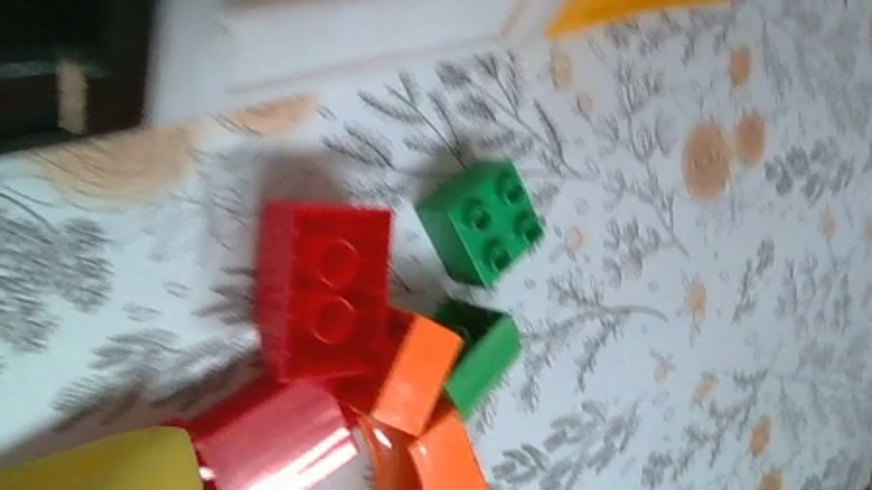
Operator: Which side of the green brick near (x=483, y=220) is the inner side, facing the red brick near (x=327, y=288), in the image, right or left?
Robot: Left
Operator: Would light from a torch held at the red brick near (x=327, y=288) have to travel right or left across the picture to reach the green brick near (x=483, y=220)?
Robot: Right
